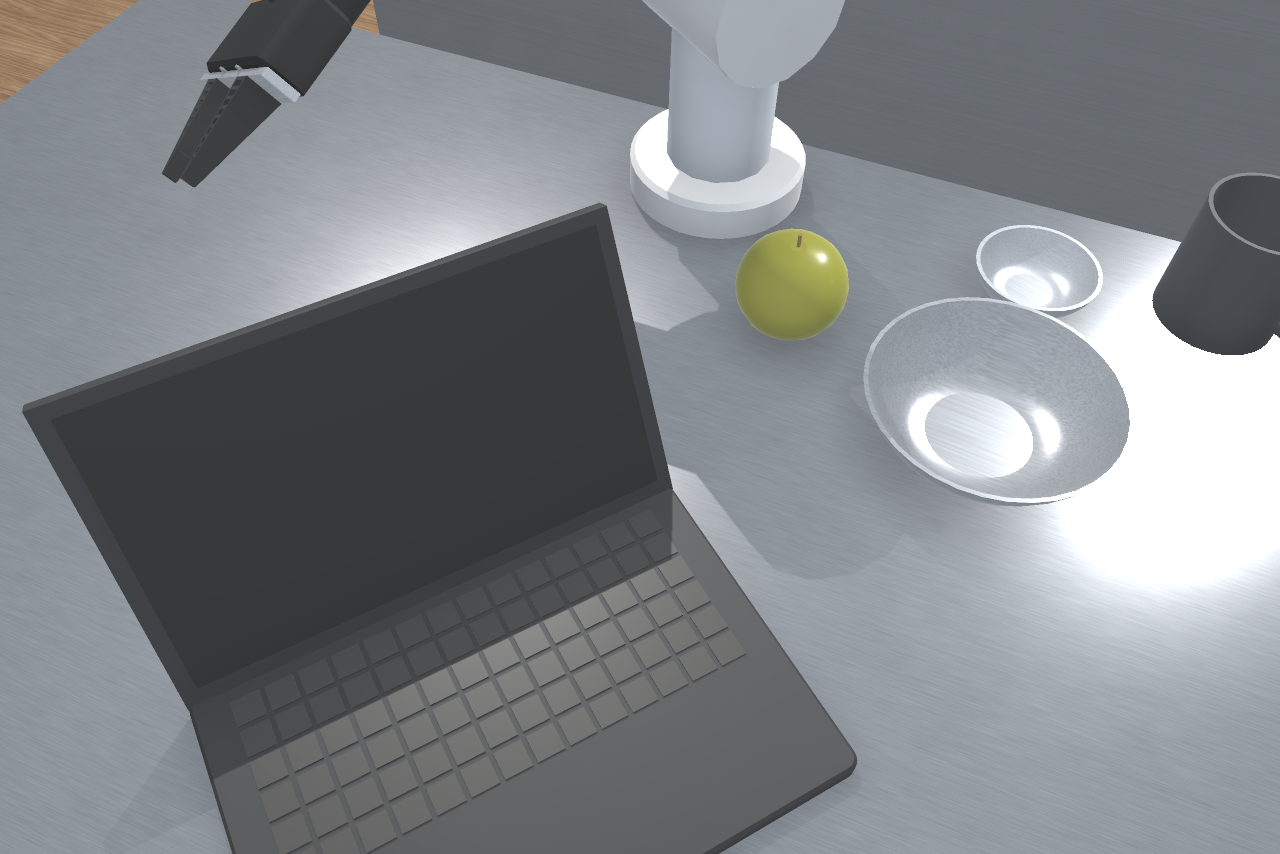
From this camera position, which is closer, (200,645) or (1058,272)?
(200,645)

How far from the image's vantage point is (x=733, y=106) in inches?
29.69

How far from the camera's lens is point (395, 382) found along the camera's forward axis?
55.4 cm

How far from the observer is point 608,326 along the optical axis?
1.966 feet

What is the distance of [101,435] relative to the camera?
49.8 centimetres

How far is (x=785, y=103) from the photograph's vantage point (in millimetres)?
1269

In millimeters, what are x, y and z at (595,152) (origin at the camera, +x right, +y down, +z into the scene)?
(-38, -233, 885)

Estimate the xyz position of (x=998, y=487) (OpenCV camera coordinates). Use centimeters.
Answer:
(23.1, 3.9, 67.1)

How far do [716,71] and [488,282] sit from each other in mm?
280

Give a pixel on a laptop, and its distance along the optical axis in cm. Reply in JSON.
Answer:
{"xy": [442, 572], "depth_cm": 60.6}

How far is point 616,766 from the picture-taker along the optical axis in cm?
54.9

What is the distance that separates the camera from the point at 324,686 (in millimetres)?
574

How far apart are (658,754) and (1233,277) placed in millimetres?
501

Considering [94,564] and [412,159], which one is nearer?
[94,564]

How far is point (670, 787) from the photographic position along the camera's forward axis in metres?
0.543

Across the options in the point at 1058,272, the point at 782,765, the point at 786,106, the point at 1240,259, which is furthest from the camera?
the point at 786,106

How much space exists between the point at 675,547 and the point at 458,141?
447mm

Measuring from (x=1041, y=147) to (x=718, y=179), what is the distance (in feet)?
1.836
